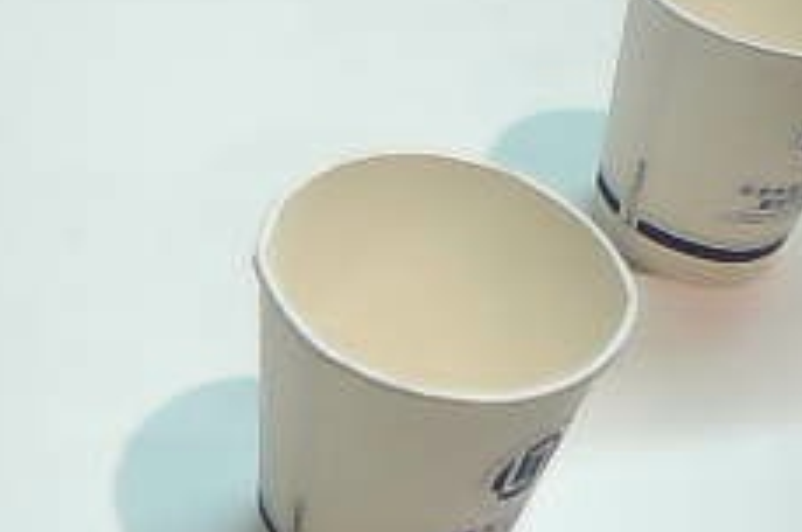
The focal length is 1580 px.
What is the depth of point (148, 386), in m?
0.396
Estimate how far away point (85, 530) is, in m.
0.360
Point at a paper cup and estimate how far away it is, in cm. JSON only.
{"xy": [443, 306], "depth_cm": 35.7}
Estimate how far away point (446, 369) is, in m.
0.365
